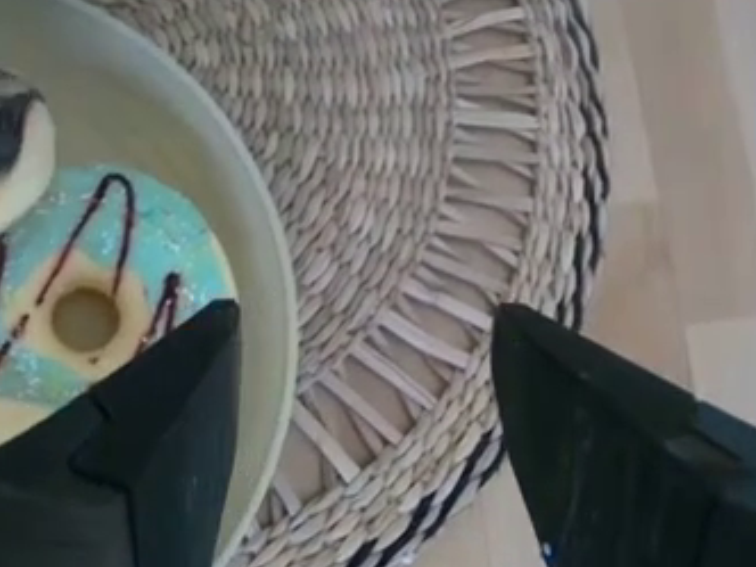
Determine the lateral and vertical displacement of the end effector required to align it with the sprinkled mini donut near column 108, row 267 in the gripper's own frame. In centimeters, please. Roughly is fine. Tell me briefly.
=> Go 6cm left and 2cm down.
